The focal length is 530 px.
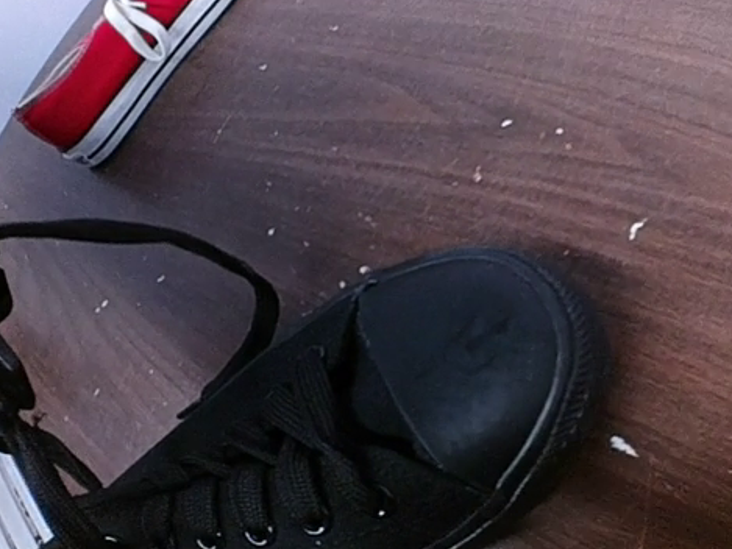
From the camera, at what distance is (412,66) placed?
22.9 cm

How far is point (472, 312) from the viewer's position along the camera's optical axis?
0.417 ft

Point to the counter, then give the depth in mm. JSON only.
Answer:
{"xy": [615, 86], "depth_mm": 176}

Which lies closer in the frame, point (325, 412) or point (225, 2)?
point (325, 412)

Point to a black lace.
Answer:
(147,234)

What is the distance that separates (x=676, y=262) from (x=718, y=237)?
1.7 cm

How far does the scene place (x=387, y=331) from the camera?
0.446 ft

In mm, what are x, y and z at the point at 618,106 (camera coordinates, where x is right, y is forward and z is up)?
(91, 172, 63)

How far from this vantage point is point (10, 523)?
10.39 inches

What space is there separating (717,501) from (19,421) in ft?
0.588

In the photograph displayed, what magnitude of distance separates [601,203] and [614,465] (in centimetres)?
8.5

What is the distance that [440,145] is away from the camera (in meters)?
0.203

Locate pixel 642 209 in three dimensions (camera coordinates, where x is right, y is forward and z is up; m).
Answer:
(0.089, 0.155, 0.022)

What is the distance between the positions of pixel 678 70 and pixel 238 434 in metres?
0.196

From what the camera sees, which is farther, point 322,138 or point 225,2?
point 225,2

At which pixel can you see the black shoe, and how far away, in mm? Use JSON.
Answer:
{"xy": [444, 367], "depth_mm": 124}

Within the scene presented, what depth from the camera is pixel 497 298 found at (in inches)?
4.95

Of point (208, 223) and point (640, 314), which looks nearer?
point (640, 314)

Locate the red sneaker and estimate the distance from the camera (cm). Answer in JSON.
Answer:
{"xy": [131, 39], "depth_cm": 30.7}

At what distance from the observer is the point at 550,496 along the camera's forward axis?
0.137 meters

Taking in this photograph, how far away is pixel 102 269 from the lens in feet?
0.962
